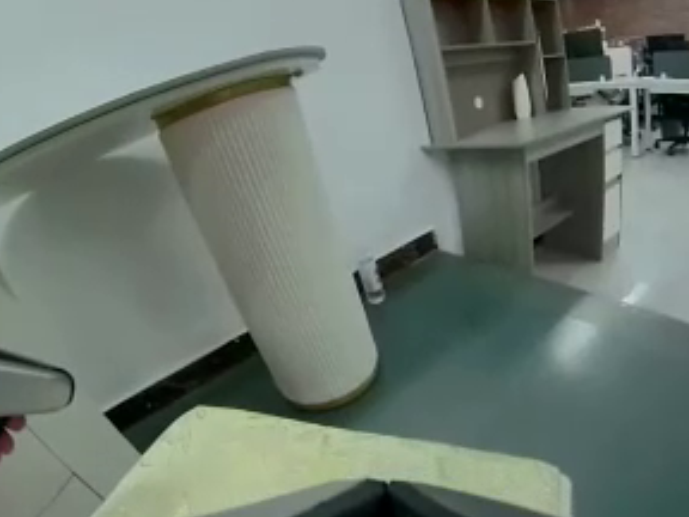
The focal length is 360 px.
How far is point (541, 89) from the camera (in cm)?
147.0
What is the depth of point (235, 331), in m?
1.112
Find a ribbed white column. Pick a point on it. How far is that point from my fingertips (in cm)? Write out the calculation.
Where the fingertips would meet: pixel (367, 473), depth ≈ 10.7 cm
Ribbed white column: pixel (245, 166), depth ≈ 57.5 cm
Forward = object depth - fingertip depth = 57.5 - 10.7 = 46.8 cm
Right of the fingertips ≈ -24.0 cm
Down from the fingertips ≈ -28.8 cm
Distance = √(forward² + right² + down²) = √(46.8² + (-24.0)² + (-28.8)²) = 60.0 cm
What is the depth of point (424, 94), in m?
1.241
